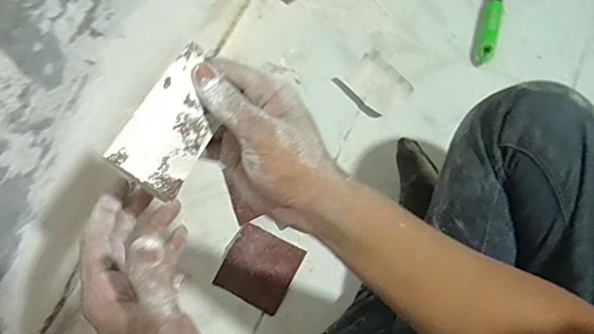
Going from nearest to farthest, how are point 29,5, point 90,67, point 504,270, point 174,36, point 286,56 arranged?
point 504,270 → point 29,5 → point 90,67 → point 174,36 → point 286,56

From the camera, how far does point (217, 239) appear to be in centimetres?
69.9

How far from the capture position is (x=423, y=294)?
0.353 m

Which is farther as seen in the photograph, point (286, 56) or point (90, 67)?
point (286, 56)

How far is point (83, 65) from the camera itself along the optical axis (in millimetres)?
531

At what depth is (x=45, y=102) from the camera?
0.500 m

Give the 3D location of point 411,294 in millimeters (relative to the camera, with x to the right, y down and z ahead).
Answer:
(83, 93, 354)

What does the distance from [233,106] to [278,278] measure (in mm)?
396

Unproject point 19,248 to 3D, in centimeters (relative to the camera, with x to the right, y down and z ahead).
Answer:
(-31.4, 9.2, 55.2)

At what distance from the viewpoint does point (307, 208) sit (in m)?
0.342

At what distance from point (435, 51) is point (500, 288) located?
22.21 inches

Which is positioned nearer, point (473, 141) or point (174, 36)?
point (473, 141)

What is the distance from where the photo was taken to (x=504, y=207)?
0.484 m

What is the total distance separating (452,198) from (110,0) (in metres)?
0.427

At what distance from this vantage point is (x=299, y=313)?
0.657 meters

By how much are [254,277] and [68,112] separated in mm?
318

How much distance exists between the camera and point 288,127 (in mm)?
328

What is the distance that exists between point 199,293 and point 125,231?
12.70 inches

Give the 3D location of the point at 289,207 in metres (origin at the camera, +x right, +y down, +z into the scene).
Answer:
(-0.005, 0.029, 0.346)

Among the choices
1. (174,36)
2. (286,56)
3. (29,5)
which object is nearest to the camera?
(29,5)

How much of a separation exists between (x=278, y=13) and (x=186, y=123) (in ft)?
1.977

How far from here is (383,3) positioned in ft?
2.880

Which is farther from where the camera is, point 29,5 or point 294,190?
point 29,5
